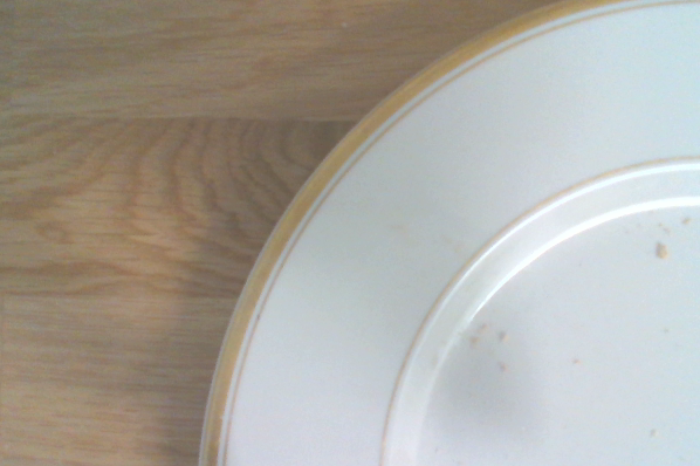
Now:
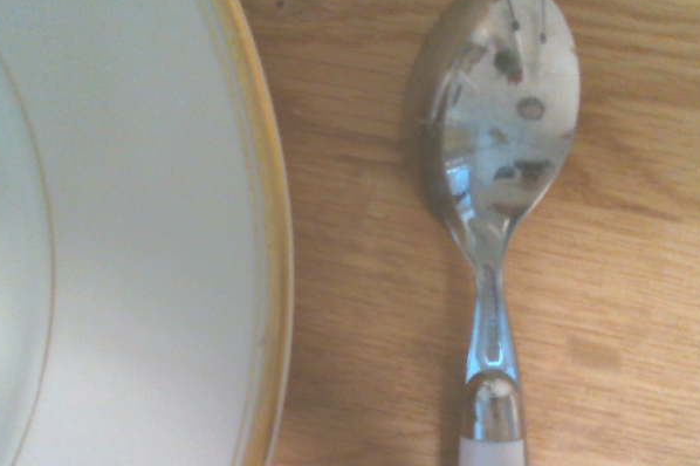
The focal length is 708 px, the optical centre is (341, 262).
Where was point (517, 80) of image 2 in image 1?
out of view
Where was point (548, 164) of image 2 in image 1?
out of view
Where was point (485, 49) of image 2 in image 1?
out of view
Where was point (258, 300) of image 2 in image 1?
out of view
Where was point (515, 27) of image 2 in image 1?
out of view
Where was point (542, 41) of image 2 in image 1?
out of view
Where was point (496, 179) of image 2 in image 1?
out of view
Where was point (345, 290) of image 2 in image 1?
out of view
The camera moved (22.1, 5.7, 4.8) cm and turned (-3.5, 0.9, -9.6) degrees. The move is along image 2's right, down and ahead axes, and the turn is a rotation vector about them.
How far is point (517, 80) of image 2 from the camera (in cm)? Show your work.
Same point in image 1: out of view, so can't triangulate
Estimated depth ≈ 13.4 cm
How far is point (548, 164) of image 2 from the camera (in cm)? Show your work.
Same point in image 1: out of view, so can't triangulate
Estimated depth ≈ 13.6 cm
